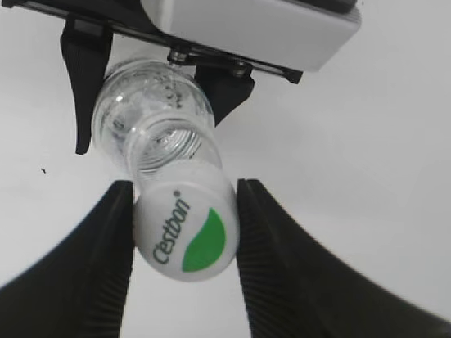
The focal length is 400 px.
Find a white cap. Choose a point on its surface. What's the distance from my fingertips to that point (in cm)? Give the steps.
Where the fingertips would meet: pixel (187, 210), depth ≈ 12.1 cm
White cap: pixel (186, 215), depth ≈ 10.7 cm
Ahead = object depth − fingertip depth = 10.7 − 12.1 = -1.4 cm
Right of the fingertips ≈ 0.0 cm
Down from the fingertips ≈ -0.2 cm
Straight-line distance = √(ahead² + right² + down²) = √((-1.4)² + 0.0² + (-0.2)²) = 1.4 cm
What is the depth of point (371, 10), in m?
0.307
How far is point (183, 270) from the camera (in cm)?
11.1
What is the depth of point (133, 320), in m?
0.317
